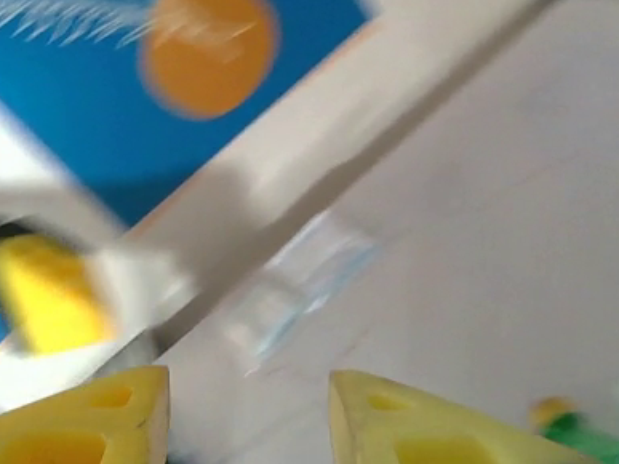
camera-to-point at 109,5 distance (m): 0.64
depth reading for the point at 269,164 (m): 0.80
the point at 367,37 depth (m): 0.78
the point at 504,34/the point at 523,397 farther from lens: point at 504,34
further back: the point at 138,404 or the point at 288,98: point at 288,98
